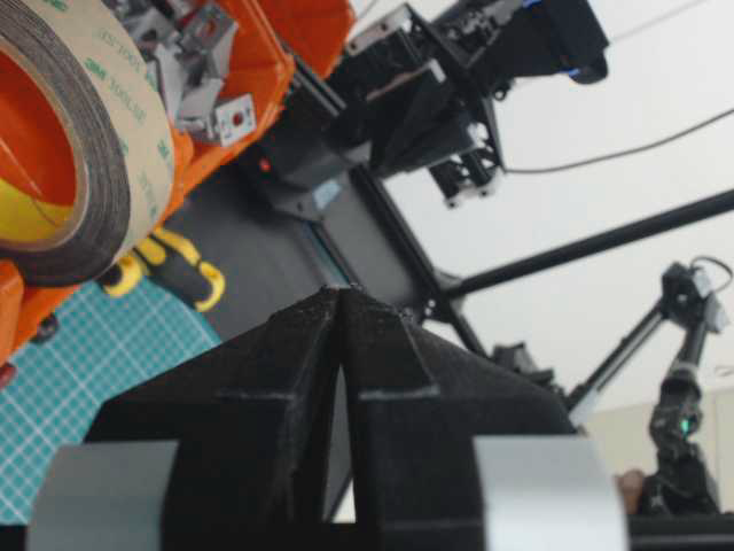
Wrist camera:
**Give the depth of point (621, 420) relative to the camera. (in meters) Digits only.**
0.100

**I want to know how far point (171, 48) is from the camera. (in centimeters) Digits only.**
34.7

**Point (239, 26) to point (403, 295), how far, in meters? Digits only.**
0.632

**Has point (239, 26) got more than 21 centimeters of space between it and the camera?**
Yes

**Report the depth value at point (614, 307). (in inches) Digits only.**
85.1

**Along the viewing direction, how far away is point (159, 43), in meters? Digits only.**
0.317

